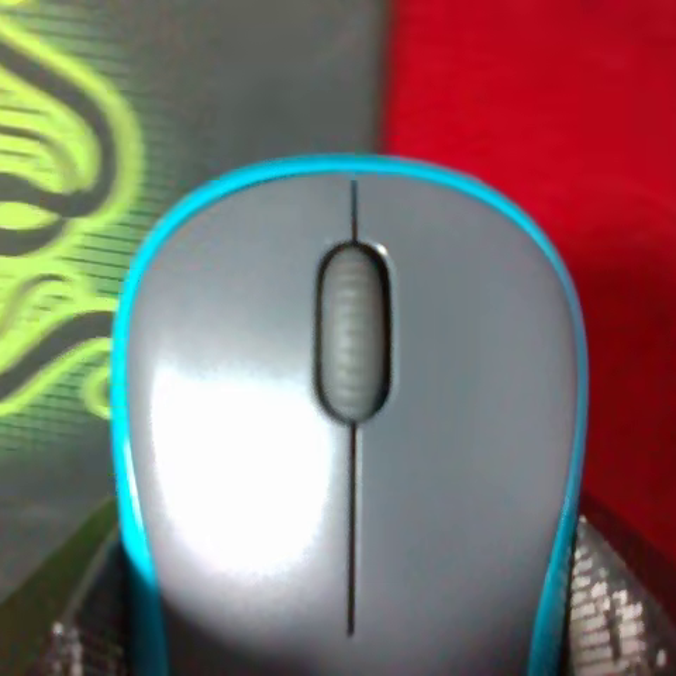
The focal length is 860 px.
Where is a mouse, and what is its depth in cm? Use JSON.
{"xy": [348, 383], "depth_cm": 10.0}
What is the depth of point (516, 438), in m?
0.100
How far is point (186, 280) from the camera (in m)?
0.102
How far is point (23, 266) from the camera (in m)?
0.219
